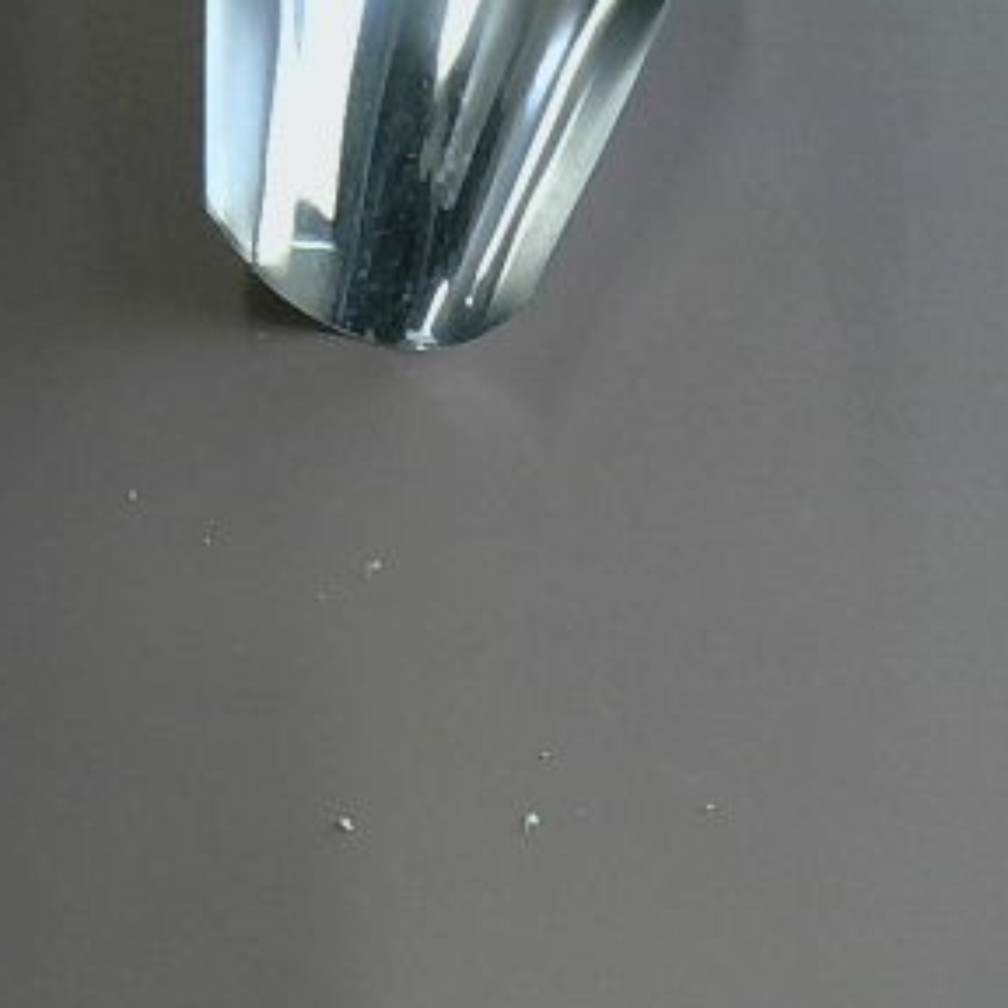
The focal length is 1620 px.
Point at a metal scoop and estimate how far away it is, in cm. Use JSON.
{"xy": [432, 40], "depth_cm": 31.9}
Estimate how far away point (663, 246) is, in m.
0.34
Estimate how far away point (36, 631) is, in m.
0.35
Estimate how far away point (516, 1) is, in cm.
32.0
